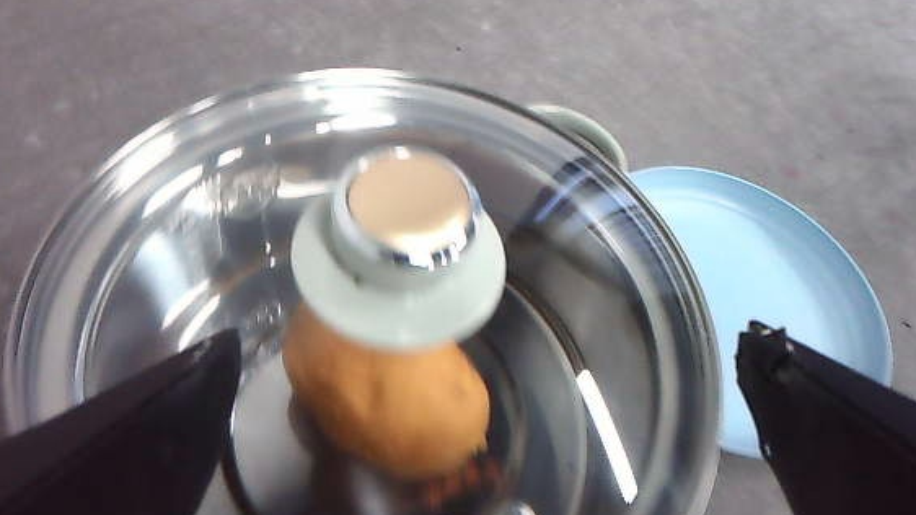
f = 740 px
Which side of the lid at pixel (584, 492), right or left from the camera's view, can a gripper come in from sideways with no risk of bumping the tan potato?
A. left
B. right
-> B.
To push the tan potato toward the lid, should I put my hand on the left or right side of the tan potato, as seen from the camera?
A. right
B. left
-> B.
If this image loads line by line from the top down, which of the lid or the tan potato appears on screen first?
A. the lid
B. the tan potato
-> B.
